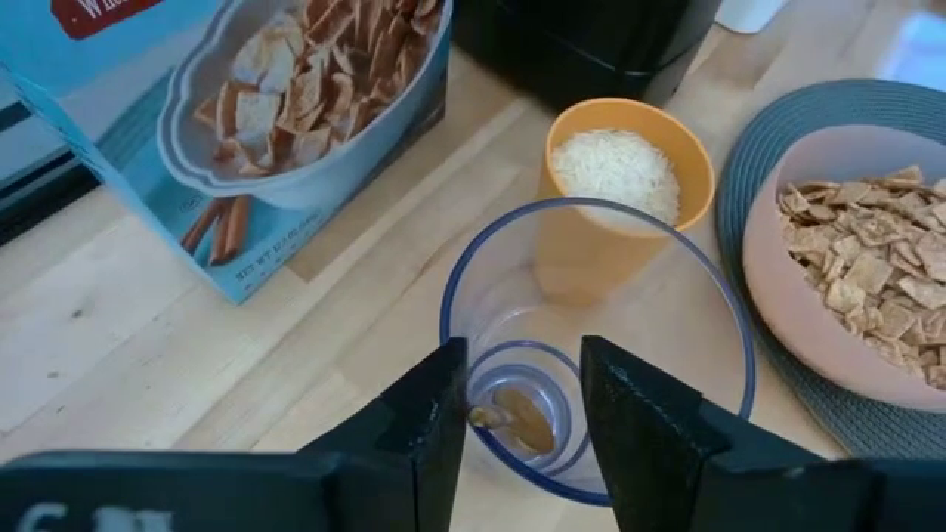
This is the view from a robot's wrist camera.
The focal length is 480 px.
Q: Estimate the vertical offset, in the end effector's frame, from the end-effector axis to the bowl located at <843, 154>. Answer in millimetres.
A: The TCP, moving up or down in the gripper's frame to center on the bowl located at <843, 154>, needs to go 23 millimetres up.
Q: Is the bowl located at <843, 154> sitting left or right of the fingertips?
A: Pretty sure it's right.
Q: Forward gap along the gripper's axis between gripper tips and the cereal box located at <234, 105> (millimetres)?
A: 93 millimetres ahead.
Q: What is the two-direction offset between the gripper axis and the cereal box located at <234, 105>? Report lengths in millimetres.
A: The alignment correction needed for the cereal box located at <234, 105> in the gripper's frame is 102 millimetres to the left and 53 millimetres up.
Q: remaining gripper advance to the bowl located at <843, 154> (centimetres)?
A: That'd be 20.6 centimetres.
